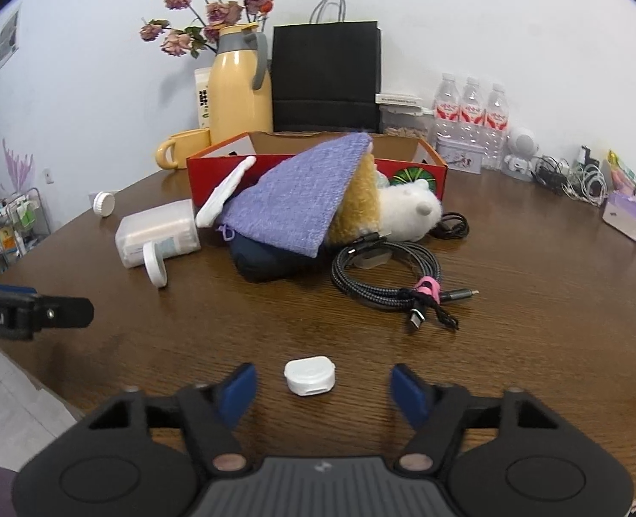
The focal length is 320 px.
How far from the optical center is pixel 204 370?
18.0 cm

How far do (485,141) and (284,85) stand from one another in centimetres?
50.1

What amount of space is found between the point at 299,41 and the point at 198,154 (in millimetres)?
443

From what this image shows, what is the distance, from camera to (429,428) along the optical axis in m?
0.065

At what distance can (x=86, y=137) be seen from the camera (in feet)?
3.350

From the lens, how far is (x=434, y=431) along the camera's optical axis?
63 mm

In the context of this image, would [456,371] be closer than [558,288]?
Yes

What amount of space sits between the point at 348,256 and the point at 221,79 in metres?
0.527

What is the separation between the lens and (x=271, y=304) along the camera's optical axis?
237mm

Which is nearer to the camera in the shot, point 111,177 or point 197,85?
point 197,85

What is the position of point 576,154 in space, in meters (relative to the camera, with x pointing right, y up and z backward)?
(0.701, 0.314, -0.623)

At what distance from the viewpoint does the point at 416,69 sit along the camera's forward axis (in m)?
0.672

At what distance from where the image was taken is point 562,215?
0.454 metres

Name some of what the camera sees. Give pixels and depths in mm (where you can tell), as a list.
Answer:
- yellow jug (238, 89): 569 mm
- plush toy (401, 206): 276 mm
- small white case (310, 376): 160 mm
- purple cloth pouch (298, 200): 234 mm
- red cardboard box (426, 165): 341 mm
- coiled cable (388, 277)

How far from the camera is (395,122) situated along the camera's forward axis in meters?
0.650

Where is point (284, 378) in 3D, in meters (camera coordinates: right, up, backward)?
(-0.020, -0.070, -0.176)

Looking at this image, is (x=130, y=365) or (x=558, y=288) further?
(x=558, y=288)

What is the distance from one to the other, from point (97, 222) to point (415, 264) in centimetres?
46.2
